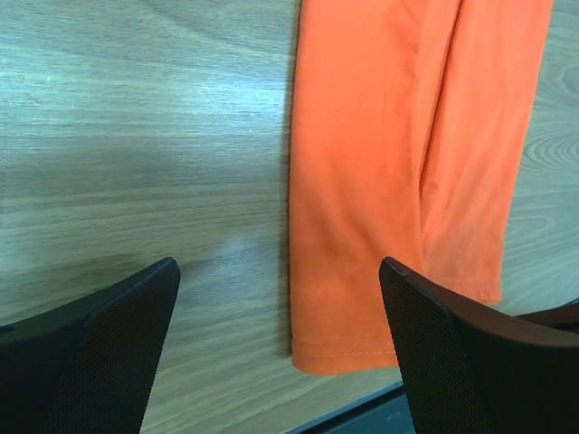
How far must the end effector move forward until its tips are level with the orange cloth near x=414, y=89 (centimeters)? Number only. -> 13.1
Is the orange cloth sitting left or right of the fingertips? -> right
